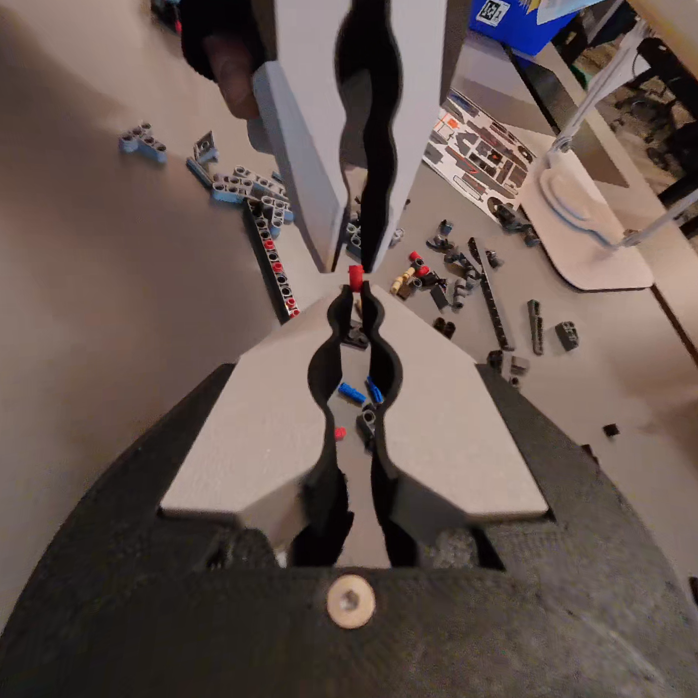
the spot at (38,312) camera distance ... 179 millimeters
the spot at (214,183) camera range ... 237 millimeters
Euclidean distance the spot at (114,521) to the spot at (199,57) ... 146 millimeters
